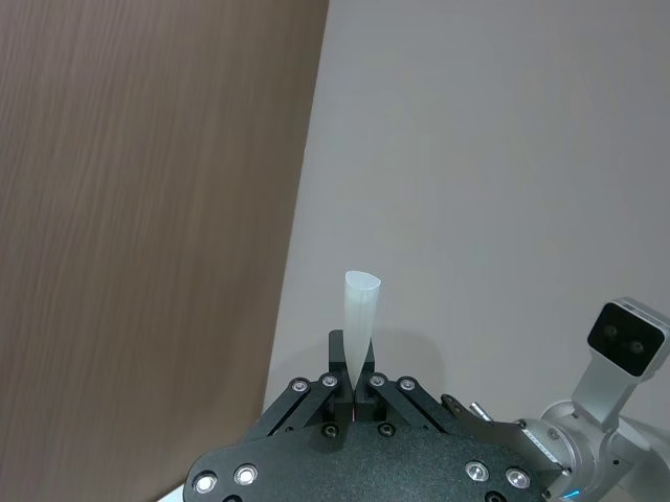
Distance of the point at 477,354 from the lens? 71.0 centimeters.
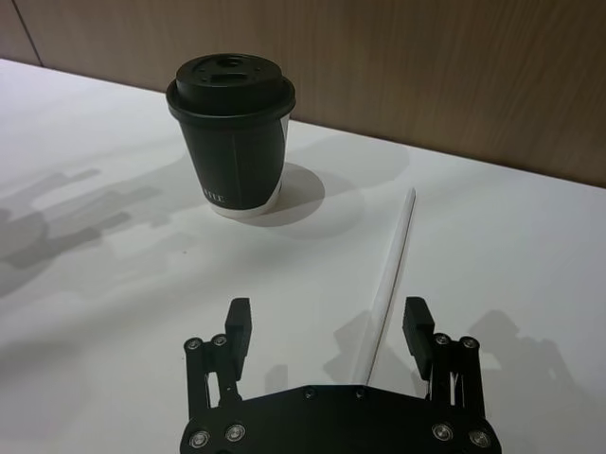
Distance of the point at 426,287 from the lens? 25.6 centimeters.
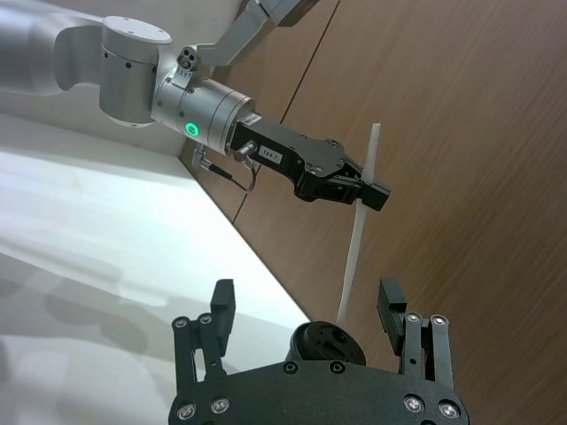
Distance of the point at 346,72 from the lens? 59.8 centimeters.
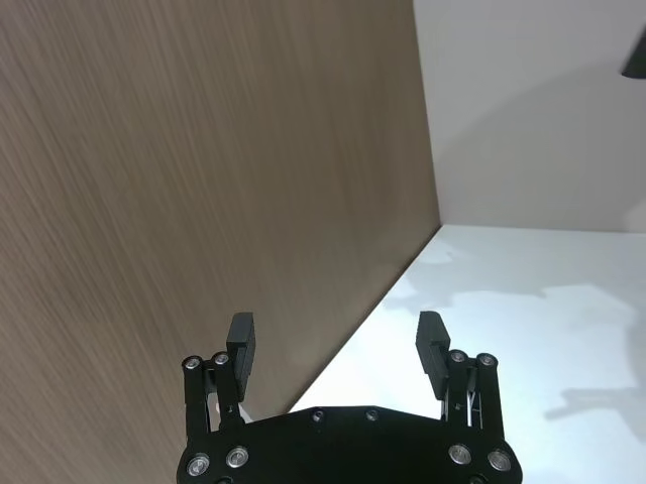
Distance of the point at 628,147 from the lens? 56.2 centimeters.
